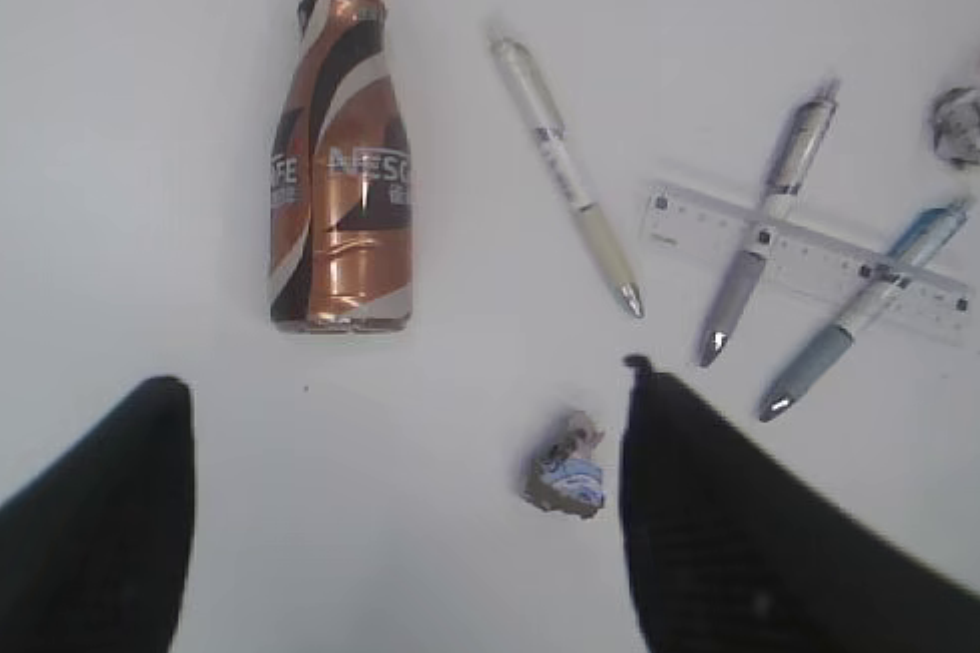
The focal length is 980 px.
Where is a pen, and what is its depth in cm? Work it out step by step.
Position in the image: (518, 67)
Edges: (502, 36), (642, 318)
Apparent size = √((642 − 502)² + (318 − 36)²) = 315 px
Actual size ≈ 14.0 cm
Depth = focal length × actual size / apparent size = 980 × 14.0 / 315 = 43.6 cm
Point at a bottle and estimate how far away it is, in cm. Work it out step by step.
Position in the image: (339, 157)
Edges: (277, 132), (403, 132)
Apparent size = 403 − 277 = 126 px
Actual size ≈ 5.0 cm
Depth = focal length × actual size / apparent size = 980 × 5.0 / 126 = 38.9 cm
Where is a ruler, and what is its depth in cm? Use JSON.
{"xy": [700, 227], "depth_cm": 45.1}
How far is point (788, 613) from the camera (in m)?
0.075
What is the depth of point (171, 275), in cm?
41.6
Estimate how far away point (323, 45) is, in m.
0.395
